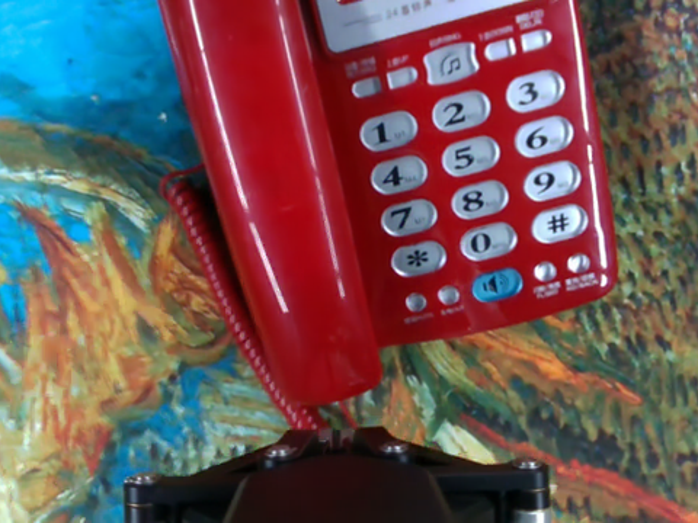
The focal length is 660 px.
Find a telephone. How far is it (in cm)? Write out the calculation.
Pixel: (482, 160)
Edge pixels: (218, 208), (595, 114)
Span in pixels = √((595 - 218)² + (208 - 114)²) = 389 px
Physical span ≈ 15.9 cm
Depth = focal length · physical span / span in pixels = 660 · 15.9 / 389 = 27.0 cm
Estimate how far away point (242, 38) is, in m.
0.249
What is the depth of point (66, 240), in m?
0.324
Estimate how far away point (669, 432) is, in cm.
30.8
